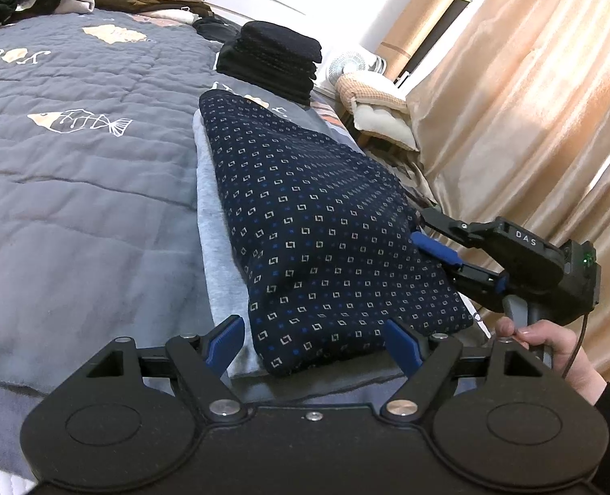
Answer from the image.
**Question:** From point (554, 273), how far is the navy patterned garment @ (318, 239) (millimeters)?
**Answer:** Straight line: 196 mm.

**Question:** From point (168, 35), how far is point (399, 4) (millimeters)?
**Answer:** Straight line: 1581 mm.

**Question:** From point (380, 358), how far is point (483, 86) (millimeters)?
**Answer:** Straight line: 1293 mm.

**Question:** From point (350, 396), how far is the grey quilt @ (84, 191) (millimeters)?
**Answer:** Straight line: 253 mm.

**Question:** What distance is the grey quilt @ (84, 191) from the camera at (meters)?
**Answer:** Its depth is about 0.187 m.

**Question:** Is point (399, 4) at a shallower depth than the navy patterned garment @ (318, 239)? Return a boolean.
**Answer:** False

